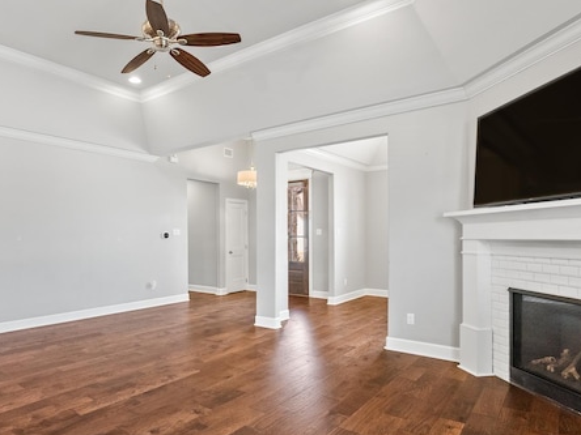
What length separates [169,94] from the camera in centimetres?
557

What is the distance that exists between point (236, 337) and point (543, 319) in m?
3.13

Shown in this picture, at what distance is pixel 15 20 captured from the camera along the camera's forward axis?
3.64 m

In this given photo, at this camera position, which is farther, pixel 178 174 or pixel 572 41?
pixel 178 174

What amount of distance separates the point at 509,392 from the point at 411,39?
3.20m

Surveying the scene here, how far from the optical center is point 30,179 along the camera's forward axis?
16.4 ft

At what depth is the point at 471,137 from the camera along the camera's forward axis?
13.0 ft

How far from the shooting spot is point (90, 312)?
18.4ft

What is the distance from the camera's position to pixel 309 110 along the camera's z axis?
4777 millimetres

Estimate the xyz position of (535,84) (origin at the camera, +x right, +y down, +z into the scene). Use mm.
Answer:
(1938, -1061, 3377)

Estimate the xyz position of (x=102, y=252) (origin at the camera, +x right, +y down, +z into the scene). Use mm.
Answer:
(-3121, 587, 5846)

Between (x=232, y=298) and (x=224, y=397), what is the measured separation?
4.89 m

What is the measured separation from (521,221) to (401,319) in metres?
1.63

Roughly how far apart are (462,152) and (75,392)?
13.8 feet

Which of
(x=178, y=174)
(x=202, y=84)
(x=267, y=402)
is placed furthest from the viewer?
(x=178, y=174)

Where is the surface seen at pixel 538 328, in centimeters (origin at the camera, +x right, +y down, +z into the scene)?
(200, 93, 333)

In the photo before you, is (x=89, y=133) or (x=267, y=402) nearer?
(x=267, y=402)

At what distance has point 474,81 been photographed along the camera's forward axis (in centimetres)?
387

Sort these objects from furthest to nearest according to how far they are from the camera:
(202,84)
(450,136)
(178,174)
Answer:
(178,174)
(202,84)
(450,136)

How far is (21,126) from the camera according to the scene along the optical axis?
15.8 feet

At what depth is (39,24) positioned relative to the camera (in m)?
3.75

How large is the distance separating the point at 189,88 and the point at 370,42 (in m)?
2.58

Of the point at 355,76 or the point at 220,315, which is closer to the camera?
the point at 355,76
